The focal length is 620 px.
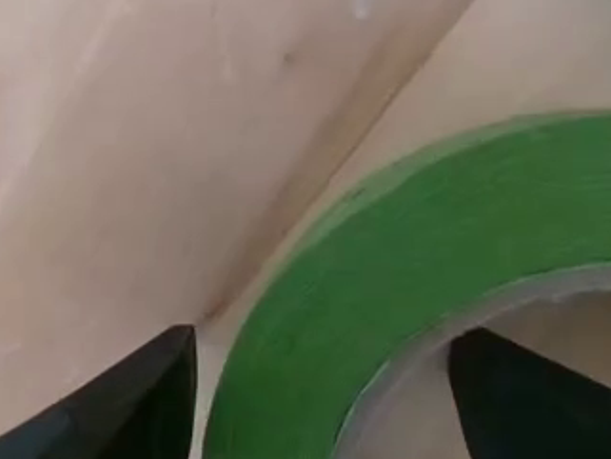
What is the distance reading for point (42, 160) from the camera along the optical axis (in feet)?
0.347

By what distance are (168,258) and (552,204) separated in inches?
2.47

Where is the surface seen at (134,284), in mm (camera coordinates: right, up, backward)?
(-31, -10, -109)

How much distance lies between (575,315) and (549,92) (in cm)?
3.5

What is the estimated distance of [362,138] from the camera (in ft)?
0.322

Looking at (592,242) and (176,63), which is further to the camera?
(176,63)

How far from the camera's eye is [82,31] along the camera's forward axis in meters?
0.100

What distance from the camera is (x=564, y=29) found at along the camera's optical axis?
0.091 meters

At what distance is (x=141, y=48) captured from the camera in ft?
0.327

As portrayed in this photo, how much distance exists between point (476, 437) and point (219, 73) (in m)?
0.070

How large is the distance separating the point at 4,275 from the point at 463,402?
8.5cm

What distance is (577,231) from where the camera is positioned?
74 mm

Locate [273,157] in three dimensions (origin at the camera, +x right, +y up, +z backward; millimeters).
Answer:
(-5, 12, -101)

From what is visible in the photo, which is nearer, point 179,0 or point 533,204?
point 533,204

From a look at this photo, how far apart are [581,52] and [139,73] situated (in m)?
0.068

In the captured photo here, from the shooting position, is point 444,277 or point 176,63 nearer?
point 444,277

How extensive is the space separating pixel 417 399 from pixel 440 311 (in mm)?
34

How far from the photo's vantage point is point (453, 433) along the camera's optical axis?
0.107 m

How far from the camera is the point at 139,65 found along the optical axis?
0.100 meters

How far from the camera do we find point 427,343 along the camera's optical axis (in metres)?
0.080

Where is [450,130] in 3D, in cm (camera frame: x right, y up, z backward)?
(2.2, 1.5, -9.6)
